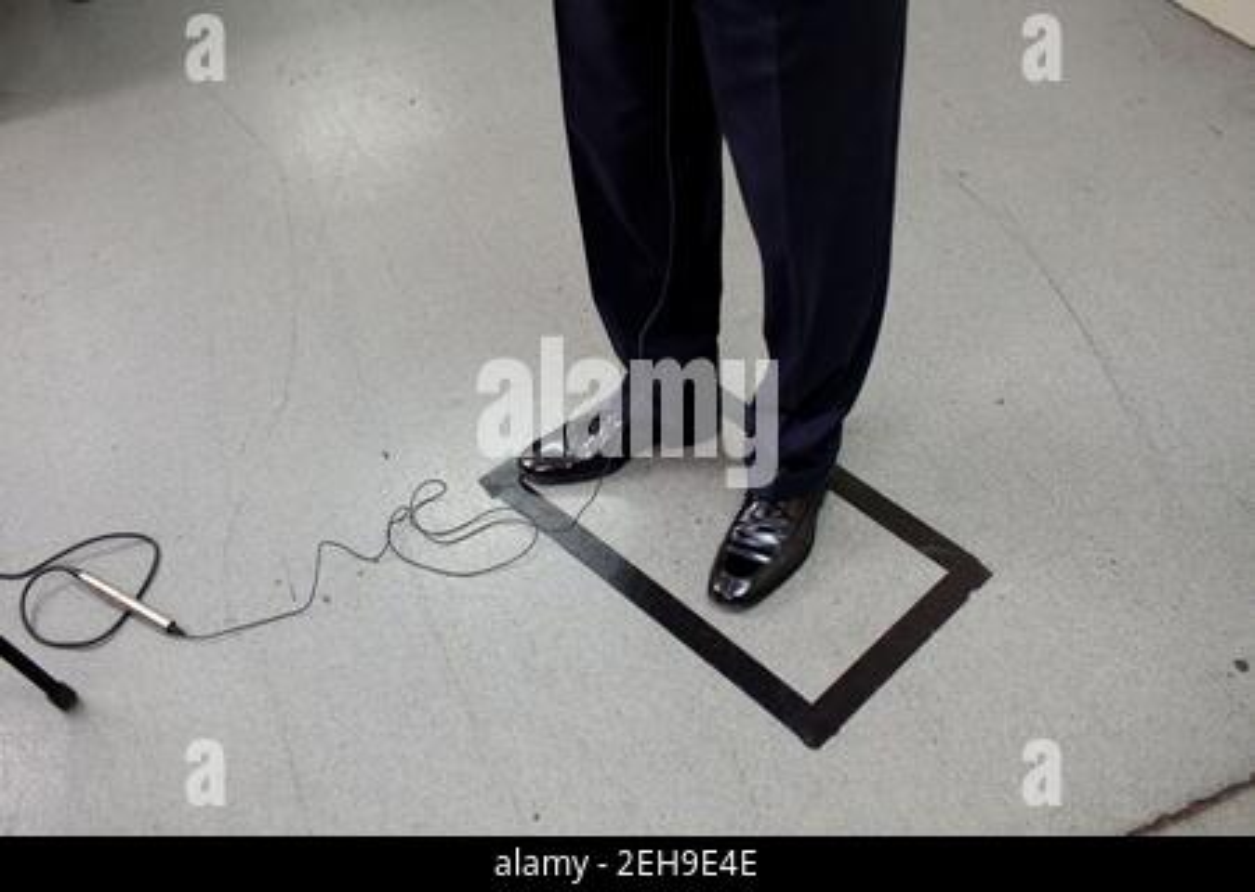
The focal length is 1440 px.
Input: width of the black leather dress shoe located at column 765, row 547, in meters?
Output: 0.11 metres
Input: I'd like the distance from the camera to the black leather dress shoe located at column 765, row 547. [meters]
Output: 2.02 metres
